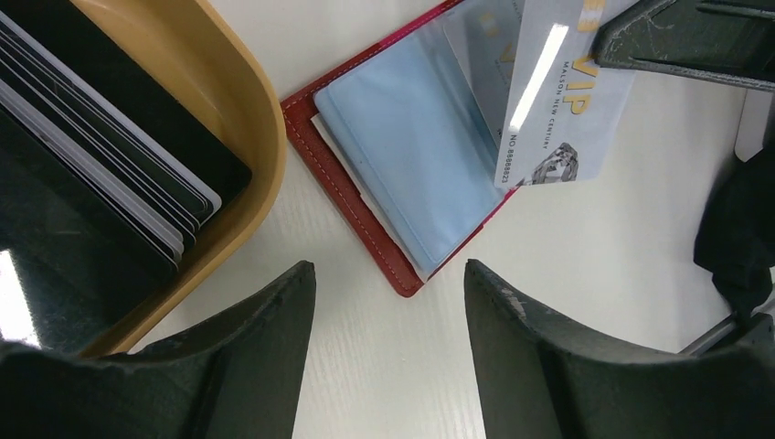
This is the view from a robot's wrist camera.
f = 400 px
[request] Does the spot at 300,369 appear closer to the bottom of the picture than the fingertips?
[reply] yes
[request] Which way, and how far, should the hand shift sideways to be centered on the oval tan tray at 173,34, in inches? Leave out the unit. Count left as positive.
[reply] 2.8
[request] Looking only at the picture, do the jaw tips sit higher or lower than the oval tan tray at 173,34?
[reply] lower
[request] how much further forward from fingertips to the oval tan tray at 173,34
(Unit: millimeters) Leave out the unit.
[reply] 51
